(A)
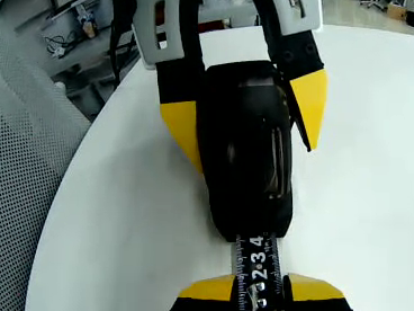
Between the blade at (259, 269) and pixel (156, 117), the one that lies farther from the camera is pixel (156, 117).
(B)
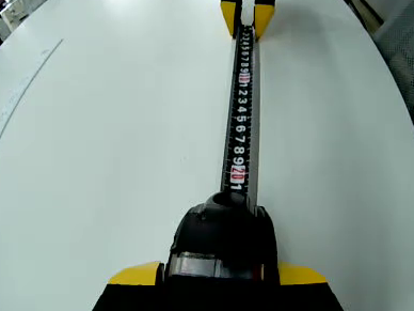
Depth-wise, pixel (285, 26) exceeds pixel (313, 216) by 11.5 cm.
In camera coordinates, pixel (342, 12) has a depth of 28.4 cm.
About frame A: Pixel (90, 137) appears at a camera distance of 26.1 cm.
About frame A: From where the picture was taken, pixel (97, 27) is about 109.1 cm away.
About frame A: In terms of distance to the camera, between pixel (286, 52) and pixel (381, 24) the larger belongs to pixel (381, 24).
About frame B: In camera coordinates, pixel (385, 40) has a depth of 22.9 cm.
